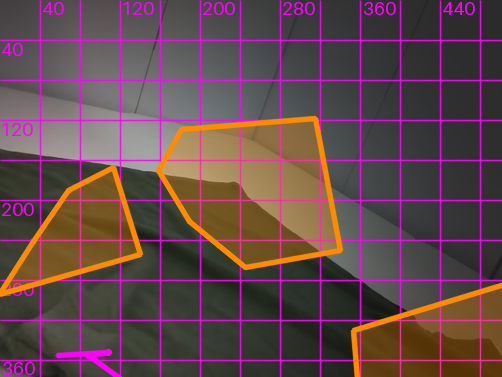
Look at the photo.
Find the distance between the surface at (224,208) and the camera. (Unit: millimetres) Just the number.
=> 701
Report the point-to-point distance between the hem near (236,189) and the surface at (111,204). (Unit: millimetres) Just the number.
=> 279
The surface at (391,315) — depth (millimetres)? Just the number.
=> 545
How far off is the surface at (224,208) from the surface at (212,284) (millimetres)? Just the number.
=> 239
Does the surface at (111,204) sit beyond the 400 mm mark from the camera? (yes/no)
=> yes
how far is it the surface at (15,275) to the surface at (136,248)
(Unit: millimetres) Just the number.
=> 128
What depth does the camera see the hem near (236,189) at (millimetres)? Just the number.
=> 804
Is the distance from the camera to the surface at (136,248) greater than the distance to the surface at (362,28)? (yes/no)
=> no
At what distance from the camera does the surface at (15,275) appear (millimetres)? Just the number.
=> 370
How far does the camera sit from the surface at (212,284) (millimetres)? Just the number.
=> 471
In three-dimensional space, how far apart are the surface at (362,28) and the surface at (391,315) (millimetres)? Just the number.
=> 786
